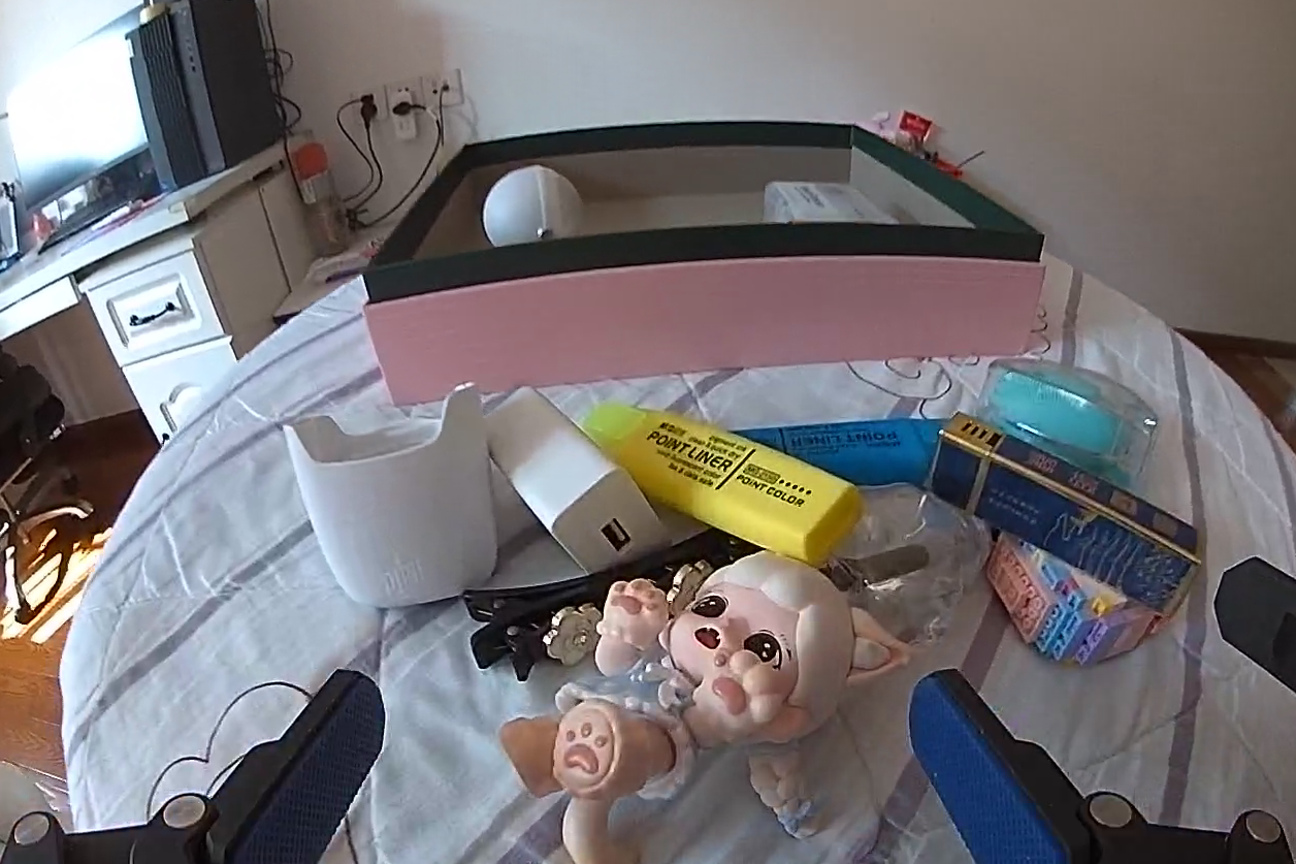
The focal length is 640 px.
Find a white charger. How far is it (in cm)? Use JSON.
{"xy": [575, 504], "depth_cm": 14.7}
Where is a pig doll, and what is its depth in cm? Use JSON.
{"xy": [716, 667], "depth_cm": 10.8}
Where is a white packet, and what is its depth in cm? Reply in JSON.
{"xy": [823, 204], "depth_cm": 30.2}
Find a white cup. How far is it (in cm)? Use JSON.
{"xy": [395, 513], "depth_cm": 15.0}
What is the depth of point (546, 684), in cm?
14.6
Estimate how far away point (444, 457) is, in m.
0.15
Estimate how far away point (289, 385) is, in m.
0.26
